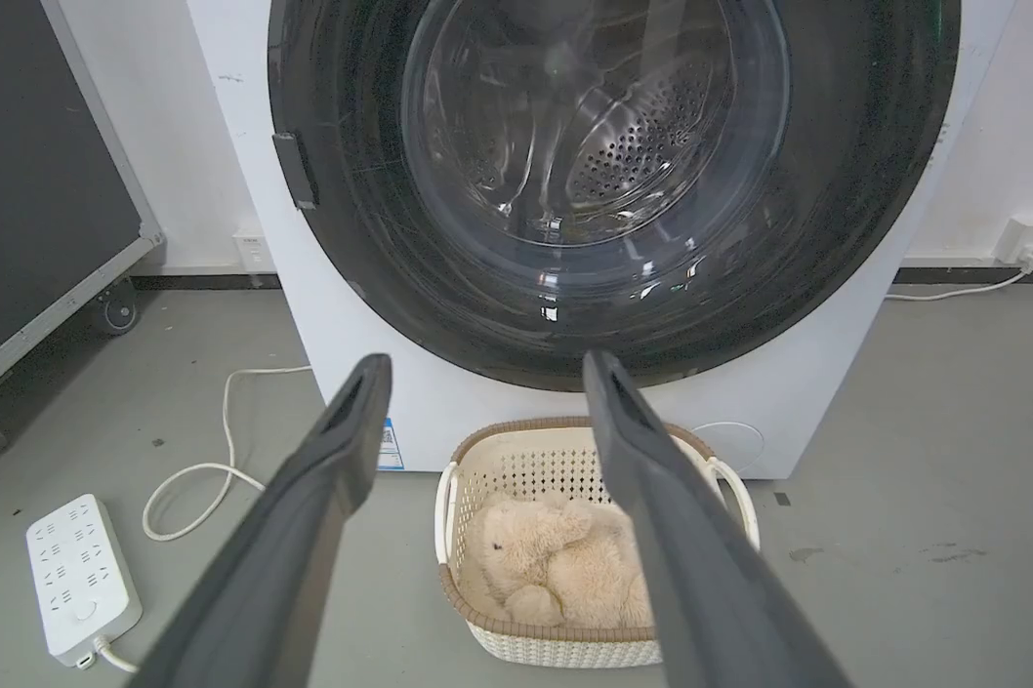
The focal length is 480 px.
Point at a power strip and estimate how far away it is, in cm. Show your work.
Pixel: (85, 588)
Endpoints: (38, 597), (126, 566)
Apparent size = √((126 − 38)² + (597 − 566)²) = 93 px
Physical size ≈ 10.9 cm
Distance = focal length × physical size / apparent size = 480 × 10.9 / 93 = 56.3 cm
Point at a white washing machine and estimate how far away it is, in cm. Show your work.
Pixel: (623, 177)
Endpoints: (268, 239), (908, 239)
Apparent size = 908 − 268 = 640 px
Physical size ≈ 59.5 cm
Distance = focal length × physical size / apparent size = 480 × 59.5 / 640 = 44.6 cm
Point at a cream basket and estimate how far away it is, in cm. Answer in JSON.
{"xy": [531, 457], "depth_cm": 59.5}
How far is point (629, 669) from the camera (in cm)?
49.6
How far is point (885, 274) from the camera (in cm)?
43.7
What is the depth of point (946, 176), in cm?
87.8
